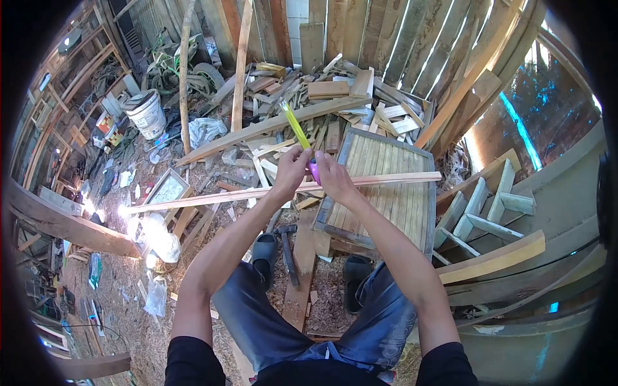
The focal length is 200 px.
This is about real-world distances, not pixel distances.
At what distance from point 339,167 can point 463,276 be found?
0.538m

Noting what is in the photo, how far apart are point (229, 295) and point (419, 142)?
2.942ft

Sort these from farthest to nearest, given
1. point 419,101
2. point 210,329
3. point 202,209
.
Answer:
point 419,101 → point 202,209 → point 210,329

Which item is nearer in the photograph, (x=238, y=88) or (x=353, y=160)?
(x=353, y=160)

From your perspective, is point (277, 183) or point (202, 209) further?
point (202, 209)

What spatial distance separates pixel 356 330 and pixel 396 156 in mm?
544

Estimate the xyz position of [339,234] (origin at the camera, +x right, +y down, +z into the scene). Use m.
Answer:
(0.071, 0.089, 0.494)

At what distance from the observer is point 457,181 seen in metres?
1.038

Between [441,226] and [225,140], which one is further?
[225,140]

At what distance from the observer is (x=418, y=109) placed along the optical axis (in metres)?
1.043

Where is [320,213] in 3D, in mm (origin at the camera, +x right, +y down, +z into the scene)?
(22, 38, 525)

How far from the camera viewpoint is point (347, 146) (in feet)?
2.065

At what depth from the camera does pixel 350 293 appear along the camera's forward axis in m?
0.701

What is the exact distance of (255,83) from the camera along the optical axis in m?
1.059

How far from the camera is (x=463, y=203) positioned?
0.685 m

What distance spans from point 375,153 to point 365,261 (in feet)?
1.401

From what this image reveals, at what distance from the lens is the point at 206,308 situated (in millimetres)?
243

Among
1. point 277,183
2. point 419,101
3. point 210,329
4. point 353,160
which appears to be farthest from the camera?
point 419,101

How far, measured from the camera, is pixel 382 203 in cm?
54.3

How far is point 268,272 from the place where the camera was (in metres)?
0.750

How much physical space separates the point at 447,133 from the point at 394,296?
102.3 centimetres

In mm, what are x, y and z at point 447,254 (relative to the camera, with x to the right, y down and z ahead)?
(659, 270, 772)

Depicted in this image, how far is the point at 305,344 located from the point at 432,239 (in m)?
0.451
